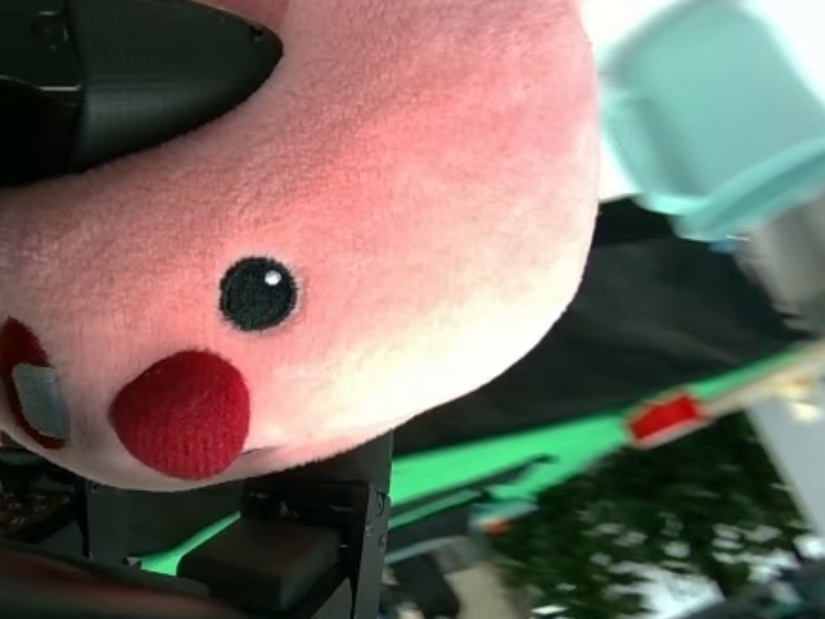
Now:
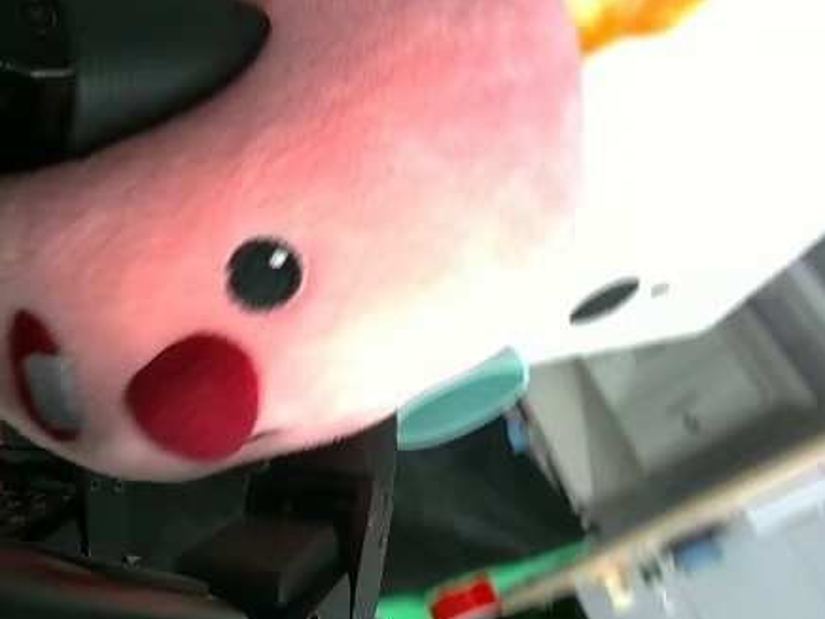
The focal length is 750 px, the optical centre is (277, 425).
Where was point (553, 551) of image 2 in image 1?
[762, 360]
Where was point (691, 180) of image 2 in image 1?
out of view
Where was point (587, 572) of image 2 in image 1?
[761, 390]
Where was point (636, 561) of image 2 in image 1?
[819, 373]
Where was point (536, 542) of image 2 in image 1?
[745, 351]
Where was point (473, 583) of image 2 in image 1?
[672, 399]
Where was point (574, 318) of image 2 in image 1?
out of view
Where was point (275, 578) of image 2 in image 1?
on the gripper
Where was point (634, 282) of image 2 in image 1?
out of view
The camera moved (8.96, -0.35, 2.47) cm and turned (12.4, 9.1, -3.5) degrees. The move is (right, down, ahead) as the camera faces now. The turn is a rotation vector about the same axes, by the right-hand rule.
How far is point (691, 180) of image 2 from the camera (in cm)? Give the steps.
Same point in image 1: out of view, so can't triangulate
Depth by eye ≈ 44.8 cm
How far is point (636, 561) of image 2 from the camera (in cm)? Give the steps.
Same point in image 1: (819, 373)
Lens distortion: too large to triangulate
Depth by eye ≈ 223.5 cm
